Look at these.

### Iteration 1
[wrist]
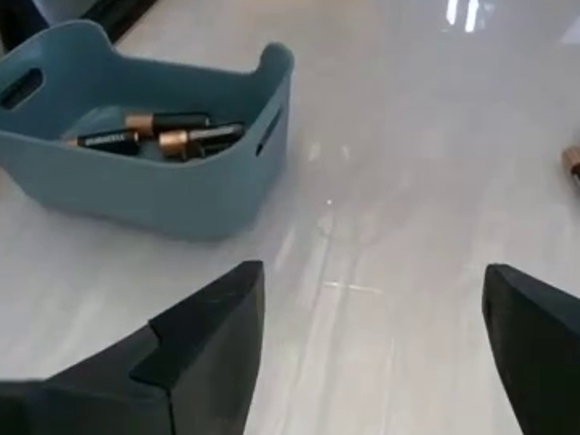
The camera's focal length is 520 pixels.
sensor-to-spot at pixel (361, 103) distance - 32.3 cm
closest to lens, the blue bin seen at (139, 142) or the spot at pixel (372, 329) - The spot at pixel (372, 329)

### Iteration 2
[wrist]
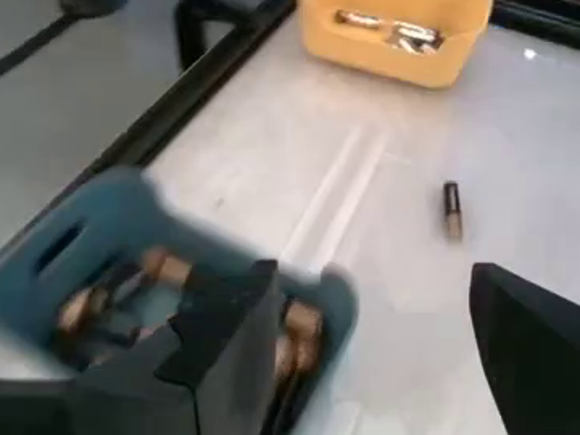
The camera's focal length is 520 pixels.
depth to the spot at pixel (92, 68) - 183.3 cm
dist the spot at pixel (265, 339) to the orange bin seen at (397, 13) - 45.1 cm
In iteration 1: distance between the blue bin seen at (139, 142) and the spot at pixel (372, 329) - 17.4 cm

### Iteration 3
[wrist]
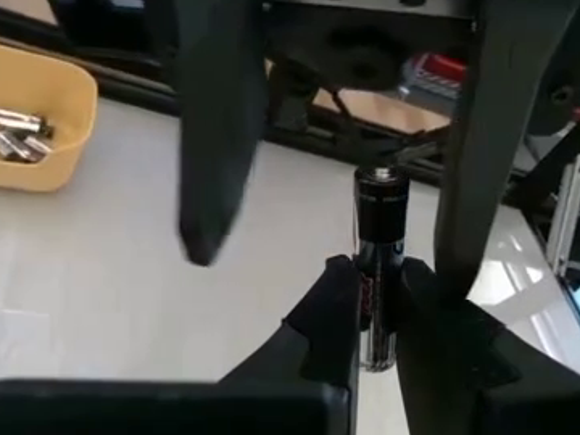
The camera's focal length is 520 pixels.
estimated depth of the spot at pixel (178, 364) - 36.9 cm
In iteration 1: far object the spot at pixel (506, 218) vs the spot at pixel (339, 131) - The spot at pixel (339, 131)
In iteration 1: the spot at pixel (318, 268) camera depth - 24.1 cm
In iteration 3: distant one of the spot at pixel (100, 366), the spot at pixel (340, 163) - The spot at pixel (340, 163)
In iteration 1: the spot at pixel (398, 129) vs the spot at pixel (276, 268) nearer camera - The spot at pixel (276, 268)
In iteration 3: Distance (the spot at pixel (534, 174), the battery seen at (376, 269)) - 65.6 cm
